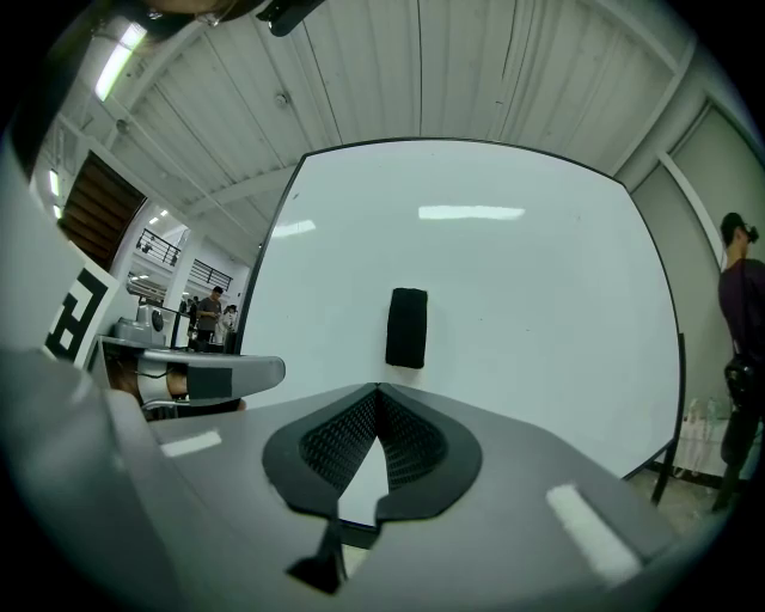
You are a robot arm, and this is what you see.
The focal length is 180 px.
<question>Can you tell how far the eraser at 407,326 is from the camera?</question>
<answer>0.239 m</answer>
<question>Please, the length of the eraser at 407,326?</question>
<answer>0.106 m</answer>
<question>Before I do anything, I need to know how wide the eraser at 407,326 is.</question>
<answer>0.051 m</answer>
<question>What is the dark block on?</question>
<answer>The whiteboard</answer>
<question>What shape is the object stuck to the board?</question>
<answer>It is an upright rectangle with slightly rounded corners.</answer>
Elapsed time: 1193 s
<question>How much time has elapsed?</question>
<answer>1193 s</answer>
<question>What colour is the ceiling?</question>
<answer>White or pale grey</answer>
